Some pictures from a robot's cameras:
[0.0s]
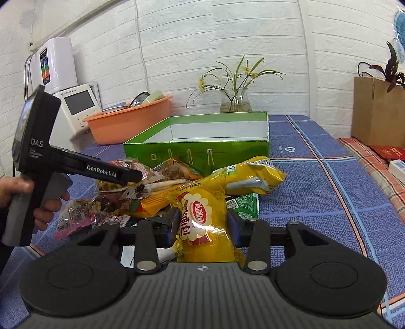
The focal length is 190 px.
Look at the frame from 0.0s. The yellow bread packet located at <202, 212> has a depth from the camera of 12 centimeters.
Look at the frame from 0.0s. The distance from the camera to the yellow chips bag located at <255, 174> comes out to 22 centimeters.
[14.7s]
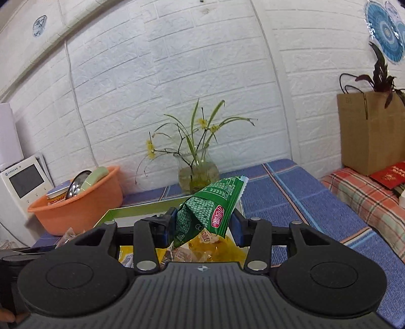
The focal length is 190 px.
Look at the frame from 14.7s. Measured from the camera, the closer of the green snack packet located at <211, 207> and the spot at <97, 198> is the green snack packet located at <211, 207>.
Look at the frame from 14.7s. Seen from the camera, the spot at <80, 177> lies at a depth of 42 centimeters.
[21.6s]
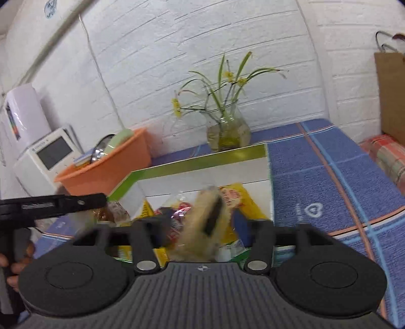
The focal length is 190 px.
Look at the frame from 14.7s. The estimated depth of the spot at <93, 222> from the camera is 40 centimeters.
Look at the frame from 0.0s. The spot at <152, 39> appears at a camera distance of 64 centimeters.
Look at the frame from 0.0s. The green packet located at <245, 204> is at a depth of 21 centimeters.
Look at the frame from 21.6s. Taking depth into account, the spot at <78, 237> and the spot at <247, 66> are 51 centimeters apart.
